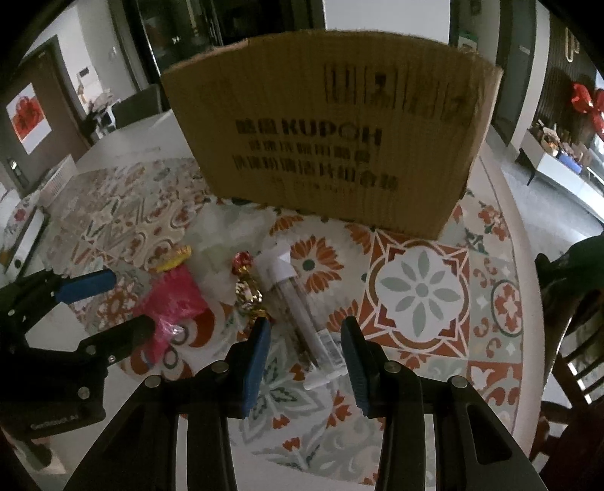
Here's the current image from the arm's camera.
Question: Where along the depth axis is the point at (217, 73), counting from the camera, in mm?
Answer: 108 mm.

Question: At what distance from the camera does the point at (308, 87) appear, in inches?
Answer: 4.2 in.

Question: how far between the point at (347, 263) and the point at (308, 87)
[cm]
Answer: 13.0 cm.

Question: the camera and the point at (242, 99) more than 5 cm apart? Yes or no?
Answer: Yes.

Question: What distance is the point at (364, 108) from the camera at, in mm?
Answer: 106 mm.

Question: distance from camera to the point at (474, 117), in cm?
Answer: 8.1 cm.

